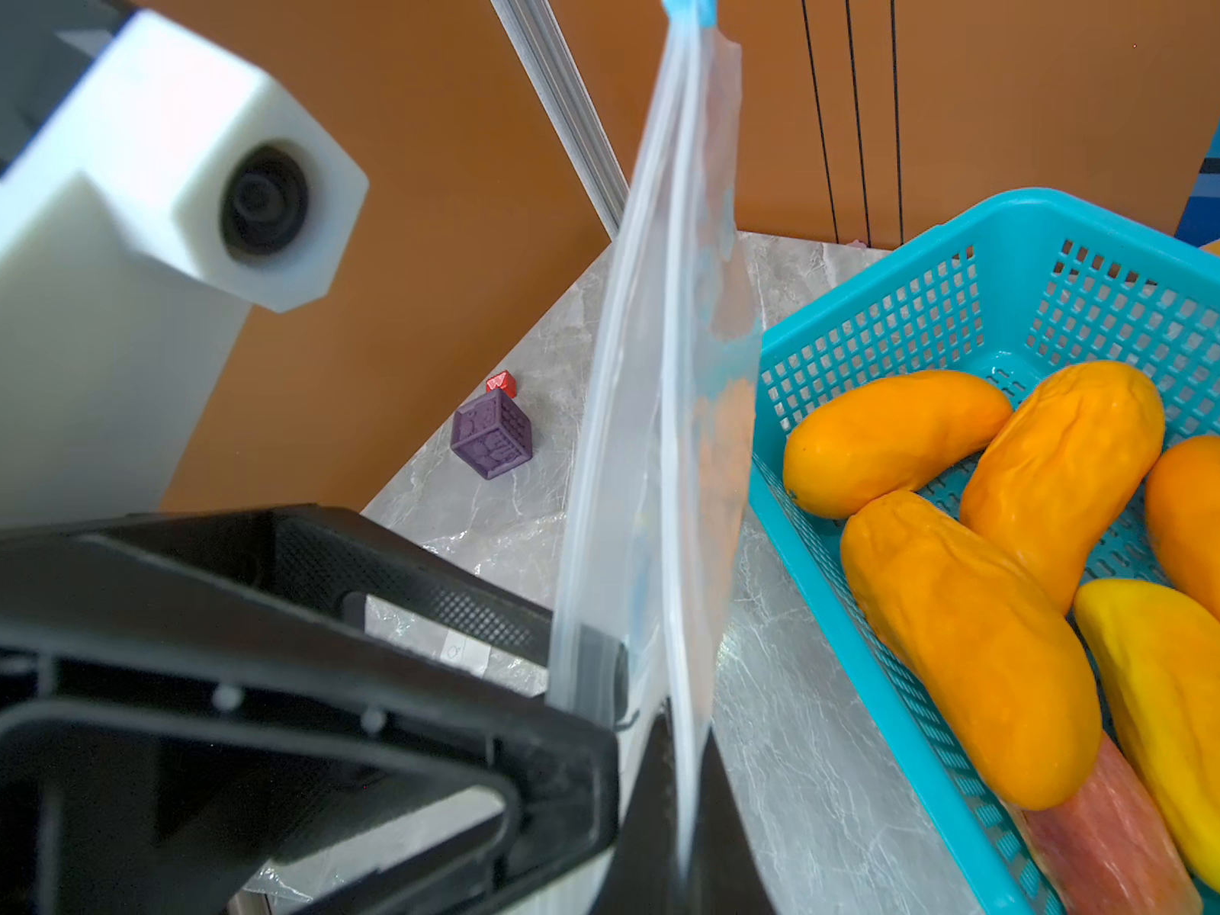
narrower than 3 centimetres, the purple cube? no
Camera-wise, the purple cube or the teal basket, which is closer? the teal basket
